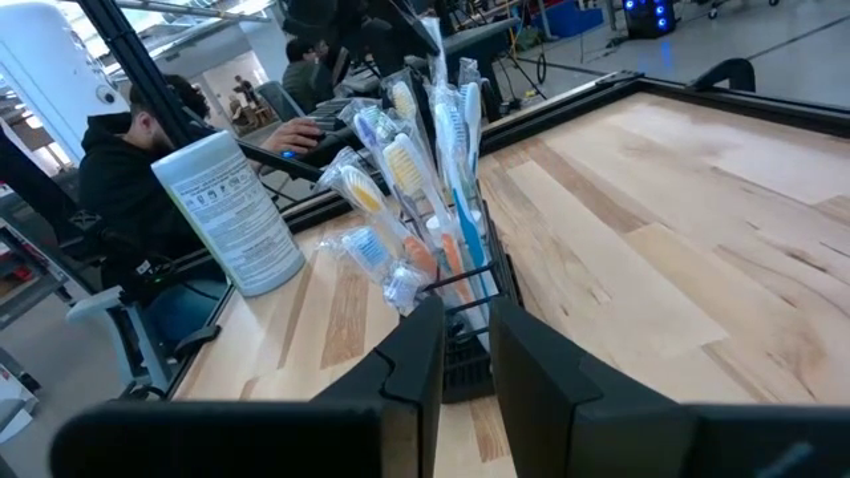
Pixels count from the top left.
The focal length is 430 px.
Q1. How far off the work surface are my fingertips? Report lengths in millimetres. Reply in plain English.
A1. The tips are 178 millimetres up.

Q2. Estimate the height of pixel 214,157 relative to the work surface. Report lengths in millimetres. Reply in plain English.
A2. Its height is 187 millimetres.

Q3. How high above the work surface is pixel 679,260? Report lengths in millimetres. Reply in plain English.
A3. Its height is 0 millimetres.

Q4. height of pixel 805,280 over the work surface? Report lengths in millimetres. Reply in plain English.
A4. It's 0 millimetres up.

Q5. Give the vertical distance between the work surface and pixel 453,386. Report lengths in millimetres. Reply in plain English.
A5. Its height is 18 millimetres.

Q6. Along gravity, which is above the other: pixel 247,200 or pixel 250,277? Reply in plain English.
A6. It's pixel 247,200.

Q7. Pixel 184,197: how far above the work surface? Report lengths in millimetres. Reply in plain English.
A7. It's 160 millimetres up.

